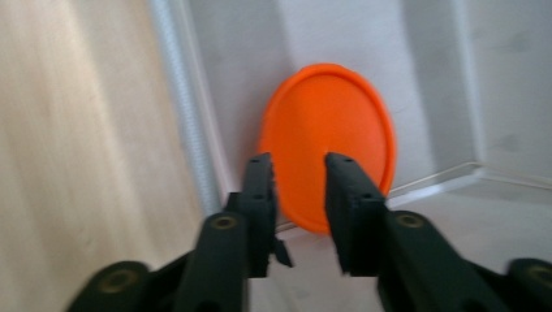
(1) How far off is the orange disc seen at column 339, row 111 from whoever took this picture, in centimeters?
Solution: About 25.0cm.
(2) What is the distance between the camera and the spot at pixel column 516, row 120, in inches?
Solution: About 10.5in.
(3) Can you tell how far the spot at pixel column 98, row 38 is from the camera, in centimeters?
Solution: About 24.4cm.
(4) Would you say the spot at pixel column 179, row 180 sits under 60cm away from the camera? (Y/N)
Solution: Y.
